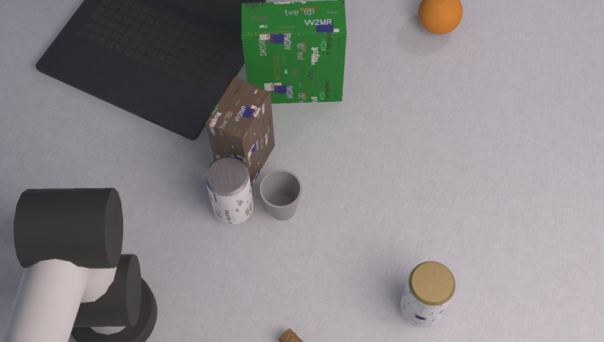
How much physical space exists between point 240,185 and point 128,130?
290mm

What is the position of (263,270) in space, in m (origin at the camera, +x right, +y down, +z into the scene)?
(-0.061, 0.157, 1.277)

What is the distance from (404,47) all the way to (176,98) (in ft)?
1.364

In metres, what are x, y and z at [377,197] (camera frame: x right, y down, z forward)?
(0.125, 0.044, 1.330)

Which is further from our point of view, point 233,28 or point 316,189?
point 233,28

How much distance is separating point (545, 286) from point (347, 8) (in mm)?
610

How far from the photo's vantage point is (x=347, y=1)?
150.4cm

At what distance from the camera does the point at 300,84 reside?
4.443 ft

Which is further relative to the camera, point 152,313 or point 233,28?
point 233,28

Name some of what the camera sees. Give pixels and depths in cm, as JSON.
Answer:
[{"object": "cup", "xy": [280, 193], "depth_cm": 132.3}]

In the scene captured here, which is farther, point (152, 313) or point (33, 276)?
point (152, 313)

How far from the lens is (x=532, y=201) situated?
1.325m

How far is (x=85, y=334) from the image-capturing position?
120.0cm

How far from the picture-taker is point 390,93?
1.416 metres

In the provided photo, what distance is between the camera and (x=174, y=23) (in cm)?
146.9

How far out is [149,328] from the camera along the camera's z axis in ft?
3.983

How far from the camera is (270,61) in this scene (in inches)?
50.78

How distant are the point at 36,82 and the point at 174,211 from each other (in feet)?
1.186
